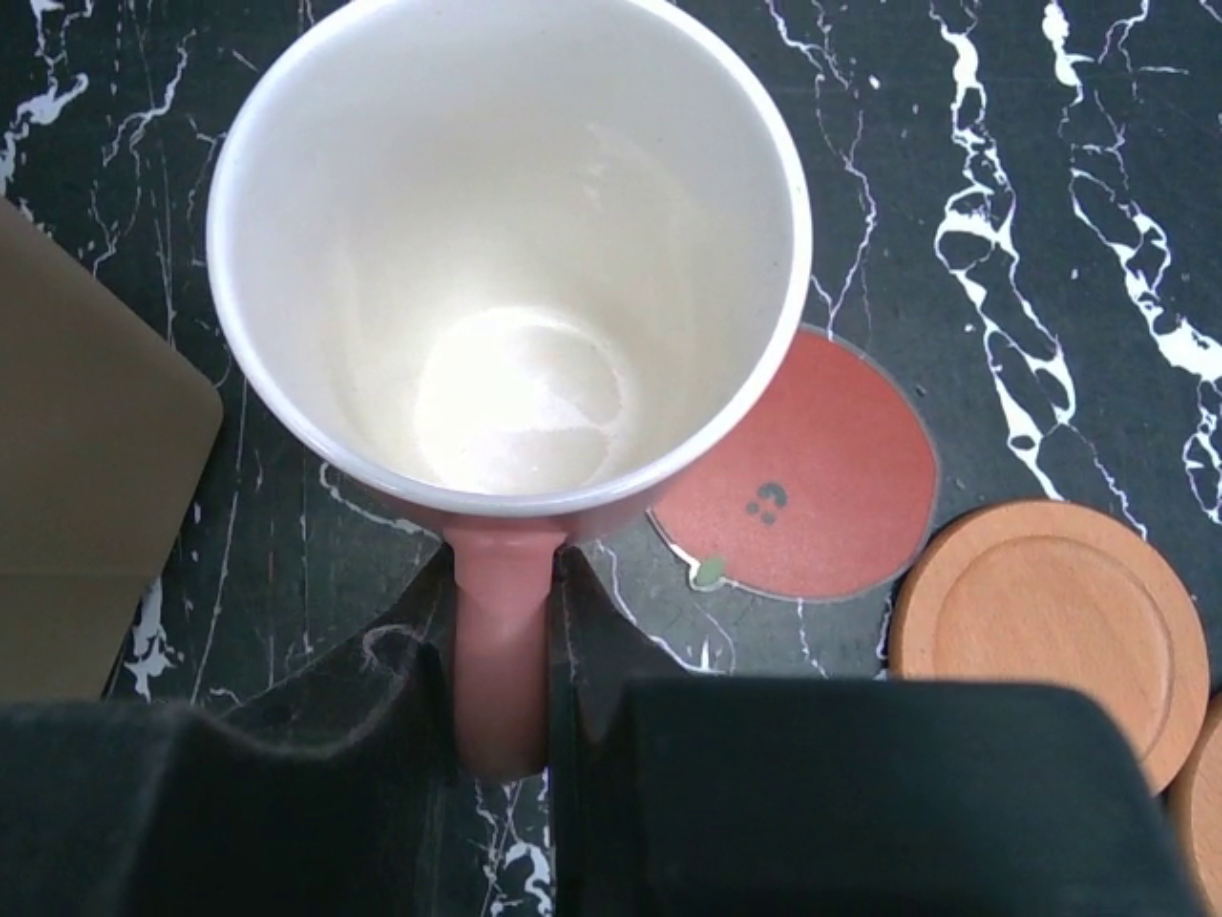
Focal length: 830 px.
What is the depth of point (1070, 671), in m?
0.229
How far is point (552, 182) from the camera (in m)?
0.145
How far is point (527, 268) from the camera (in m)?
0.160
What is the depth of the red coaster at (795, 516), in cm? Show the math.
Actual span ≈ 7.4 cm
Opposite edges: (741, 584), (900, 394)
Span in the image = √((900 − 741)² + (584 − 394)²) = 248 px
Depth = focal length × actual span ÷ span in the image = 830 × 7.4 ÷ 248 = 24.8 cm
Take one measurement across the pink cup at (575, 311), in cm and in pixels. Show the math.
Actual span ≈ 7.5 cm
Opposite edges: (321, 455), (805, 181)
Span in the image = √((805 − 321)² + (455 − 181)²) = 556 px
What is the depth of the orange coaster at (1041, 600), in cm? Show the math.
Actual span ≈ 8.7 cm
Opposite edges: (922, 558), (1207, 688)
Span in the image = √((1207 − 922)² + (688 − 558)²) = 313 px
Depth = focal length × actual span ÷ span in the image = 830 × 8.7 ÷ 313 = 23.1 cm
